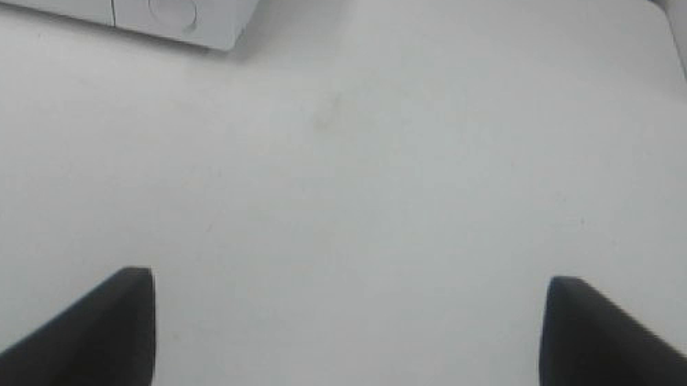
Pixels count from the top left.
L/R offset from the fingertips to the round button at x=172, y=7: left 5 inches
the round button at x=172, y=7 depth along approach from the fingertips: 16 inches
